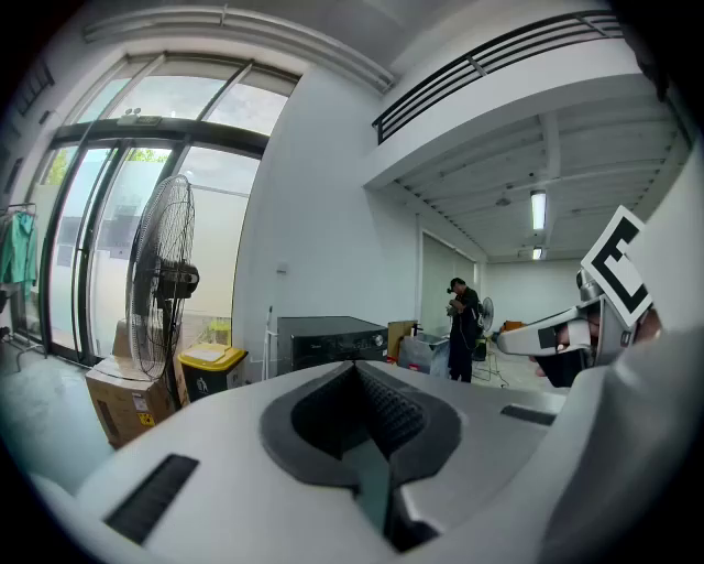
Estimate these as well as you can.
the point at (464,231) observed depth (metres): 3.3
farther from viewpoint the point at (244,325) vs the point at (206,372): point at (244,325)
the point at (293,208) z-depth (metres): 1.4
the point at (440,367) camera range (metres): 1.8
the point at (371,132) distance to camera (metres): 2.0
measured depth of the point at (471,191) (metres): 1.9
